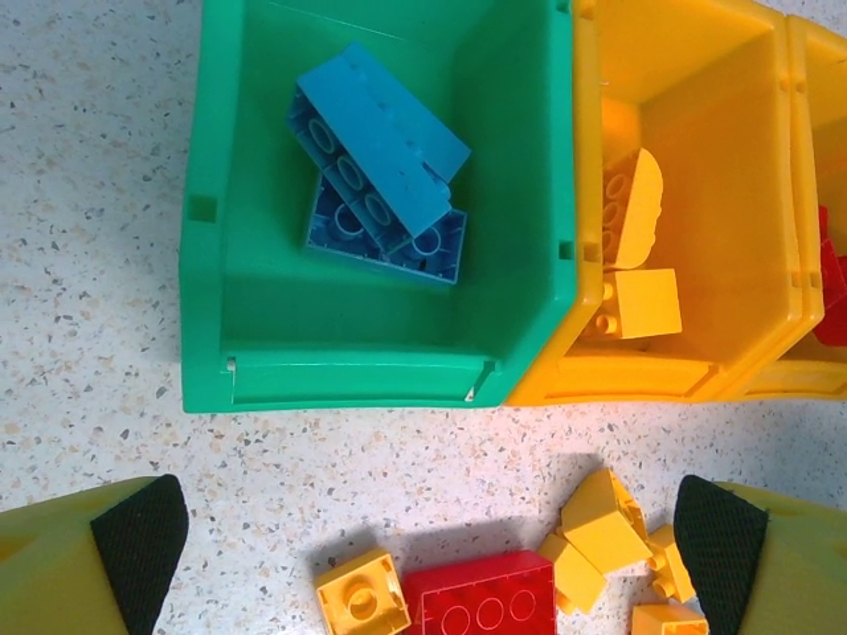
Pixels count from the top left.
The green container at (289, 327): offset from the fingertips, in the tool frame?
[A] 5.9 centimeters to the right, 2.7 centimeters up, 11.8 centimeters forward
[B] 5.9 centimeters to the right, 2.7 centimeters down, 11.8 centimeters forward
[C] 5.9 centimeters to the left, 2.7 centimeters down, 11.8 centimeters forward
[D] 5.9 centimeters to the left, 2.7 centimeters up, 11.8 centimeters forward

[C]

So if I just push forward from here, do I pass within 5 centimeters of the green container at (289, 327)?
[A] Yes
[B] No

[B]

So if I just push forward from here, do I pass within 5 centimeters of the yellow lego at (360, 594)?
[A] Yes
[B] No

[B]

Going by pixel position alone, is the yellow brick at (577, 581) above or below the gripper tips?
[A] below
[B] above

[A]

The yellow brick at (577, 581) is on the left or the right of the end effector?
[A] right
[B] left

[A]

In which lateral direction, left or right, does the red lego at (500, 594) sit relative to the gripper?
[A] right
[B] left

[A]

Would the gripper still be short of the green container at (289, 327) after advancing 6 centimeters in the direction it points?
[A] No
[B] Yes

[B]

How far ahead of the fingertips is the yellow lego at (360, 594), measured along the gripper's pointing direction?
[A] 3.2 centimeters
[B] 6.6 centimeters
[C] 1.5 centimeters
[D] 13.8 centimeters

[B]

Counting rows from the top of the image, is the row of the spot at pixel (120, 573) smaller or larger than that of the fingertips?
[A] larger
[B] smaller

[A]

